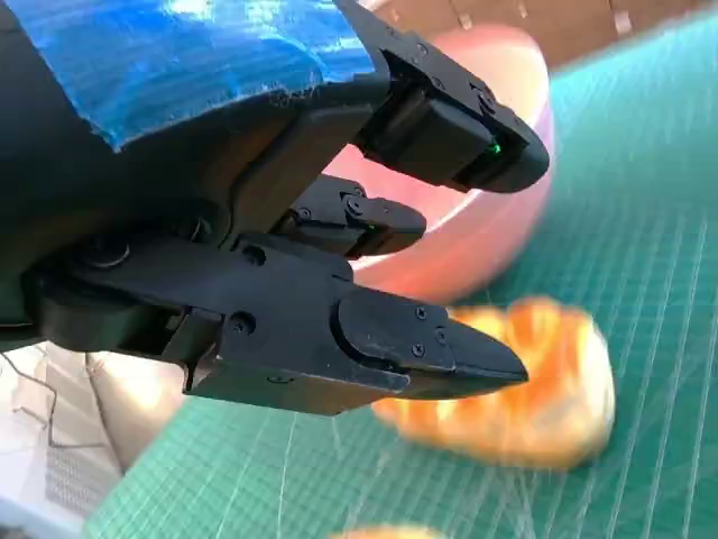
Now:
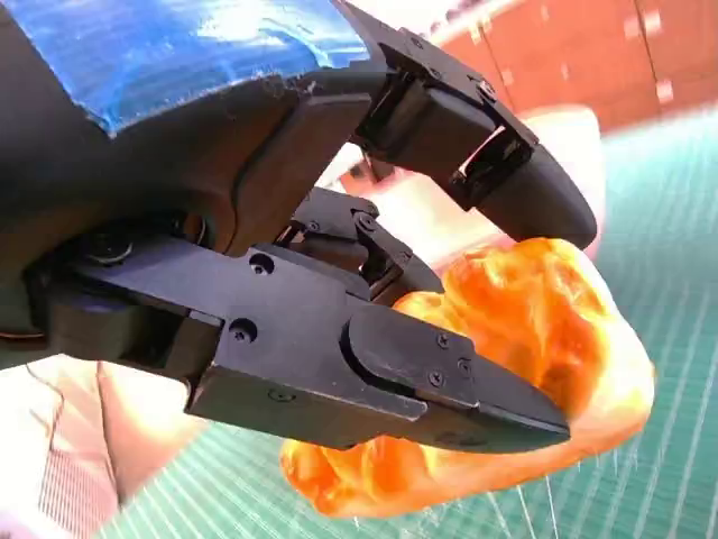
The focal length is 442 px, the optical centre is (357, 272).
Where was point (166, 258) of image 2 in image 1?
on the gripper
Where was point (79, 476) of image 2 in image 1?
[82, 465]
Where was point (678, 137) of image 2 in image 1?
[622, 65]
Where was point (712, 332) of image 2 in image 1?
[649, 245]
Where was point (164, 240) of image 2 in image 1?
on the gripper
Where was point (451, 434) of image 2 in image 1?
on the gripper
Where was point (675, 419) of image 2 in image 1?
[616, 325]
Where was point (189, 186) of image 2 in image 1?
on the gripper
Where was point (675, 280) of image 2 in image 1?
[618, 202]
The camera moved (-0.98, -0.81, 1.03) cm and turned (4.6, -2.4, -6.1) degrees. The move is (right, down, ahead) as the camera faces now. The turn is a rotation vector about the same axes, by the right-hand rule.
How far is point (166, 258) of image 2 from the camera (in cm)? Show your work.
Match in image 1: it moves with the camera, so can't triangulate
Depth by eye: about 6.5 cm
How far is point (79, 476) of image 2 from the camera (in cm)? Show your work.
Match in image 1: (82, 465)
Lens distortion: small
With the camera's turn undone = (82, 465) rotated by (-4.6, 2.4, 6.1) degrees = (77, 473)
Parallax in y = 473 - 476 = -3 px, too small to triangulate
Depth by eye: about 132.1 cm
